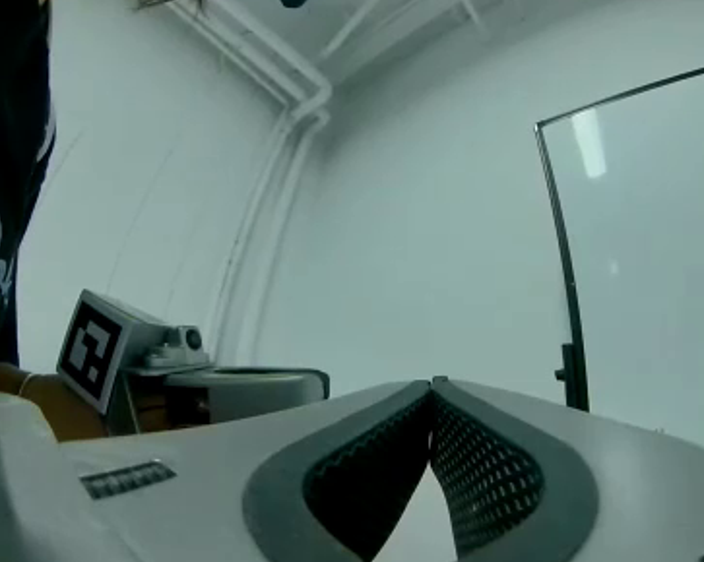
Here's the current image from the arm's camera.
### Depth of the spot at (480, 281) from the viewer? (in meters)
It's about 0.915 meters away.

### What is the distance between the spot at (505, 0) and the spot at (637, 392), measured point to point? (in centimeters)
They're about 216.6 centimeters apart.

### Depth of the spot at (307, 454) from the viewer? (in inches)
3.2 inches or so.

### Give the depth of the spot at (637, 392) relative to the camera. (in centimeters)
Around 29.7 centimeters.

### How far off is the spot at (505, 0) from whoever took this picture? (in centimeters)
The camera is 114.4 centimeters from the spot at (505, 0).

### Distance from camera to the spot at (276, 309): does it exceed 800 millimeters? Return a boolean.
True

